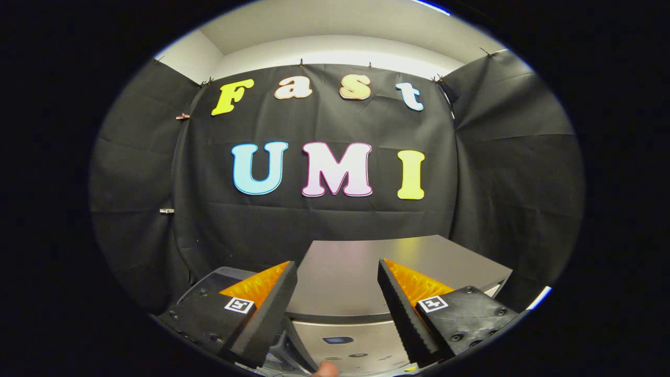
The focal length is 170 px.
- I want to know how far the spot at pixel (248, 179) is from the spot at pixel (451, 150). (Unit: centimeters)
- Roughly 120.1 cm.
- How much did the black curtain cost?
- Can't tell from the photo.
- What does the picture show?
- A fisheye view past two black and orange gripper jaws shows a grey box-like object in front of a black curtain with colourful letters reading "Fast UMI".
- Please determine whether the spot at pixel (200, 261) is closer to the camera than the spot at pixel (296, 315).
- No.
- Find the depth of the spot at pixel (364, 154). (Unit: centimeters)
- Roughly 87.1 cm.
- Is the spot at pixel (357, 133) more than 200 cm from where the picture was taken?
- No.
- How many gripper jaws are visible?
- Two jaws.
